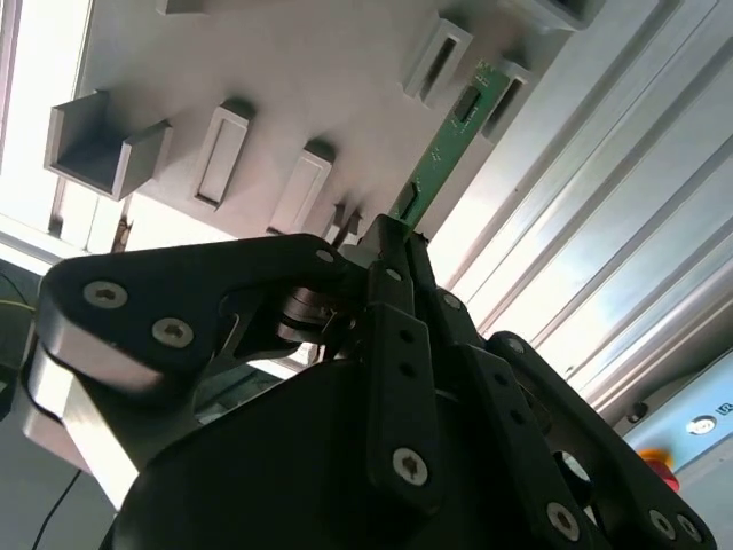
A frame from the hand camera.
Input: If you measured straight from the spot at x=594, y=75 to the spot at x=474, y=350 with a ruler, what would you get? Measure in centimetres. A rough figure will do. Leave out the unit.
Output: 19
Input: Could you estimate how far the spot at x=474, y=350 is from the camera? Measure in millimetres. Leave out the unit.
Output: 102
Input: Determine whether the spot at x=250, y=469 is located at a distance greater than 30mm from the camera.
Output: yes
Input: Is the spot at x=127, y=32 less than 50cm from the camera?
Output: yes
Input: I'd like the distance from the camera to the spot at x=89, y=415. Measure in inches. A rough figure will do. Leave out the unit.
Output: 3
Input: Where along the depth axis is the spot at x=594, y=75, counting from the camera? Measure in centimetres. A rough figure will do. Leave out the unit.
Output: 23
